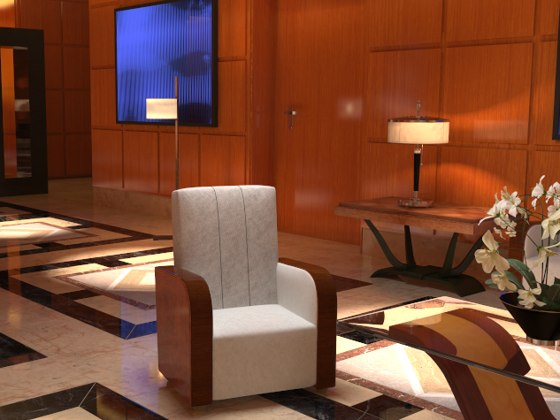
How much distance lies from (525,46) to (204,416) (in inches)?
155

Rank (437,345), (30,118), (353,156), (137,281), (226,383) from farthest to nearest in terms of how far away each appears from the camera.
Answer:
(30,118) > (353,156) > (137,281) > (226,383) > (437,345)

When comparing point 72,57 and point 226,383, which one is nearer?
point 226,383

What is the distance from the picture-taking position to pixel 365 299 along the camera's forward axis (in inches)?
223

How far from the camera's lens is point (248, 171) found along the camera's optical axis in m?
8.37

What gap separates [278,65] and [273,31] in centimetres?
37

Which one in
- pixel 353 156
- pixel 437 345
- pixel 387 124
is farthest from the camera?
pixel 353 156

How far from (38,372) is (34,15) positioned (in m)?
10.9

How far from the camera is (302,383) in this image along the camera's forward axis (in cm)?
371

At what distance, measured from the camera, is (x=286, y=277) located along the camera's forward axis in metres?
3.94

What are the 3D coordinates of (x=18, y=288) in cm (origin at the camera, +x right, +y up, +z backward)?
(-197, -59, -578)

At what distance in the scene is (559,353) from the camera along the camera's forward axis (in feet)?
9.58

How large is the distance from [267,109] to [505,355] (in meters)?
5.86

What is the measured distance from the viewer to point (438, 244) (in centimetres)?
677

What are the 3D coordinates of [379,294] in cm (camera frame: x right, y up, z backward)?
(73, -62, -584)

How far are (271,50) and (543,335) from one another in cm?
592

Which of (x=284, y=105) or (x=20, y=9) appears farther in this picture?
(x=20, y=9)

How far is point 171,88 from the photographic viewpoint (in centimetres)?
911

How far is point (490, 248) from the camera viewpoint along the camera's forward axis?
109 inches

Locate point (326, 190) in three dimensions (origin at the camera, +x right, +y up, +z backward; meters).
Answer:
(0.47, 0.20, -8.06)

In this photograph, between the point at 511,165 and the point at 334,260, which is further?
the point at 334,260

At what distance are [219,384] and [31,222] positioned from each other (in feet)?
20.1

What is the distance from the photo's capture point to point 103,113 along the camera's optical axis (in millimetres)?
10327
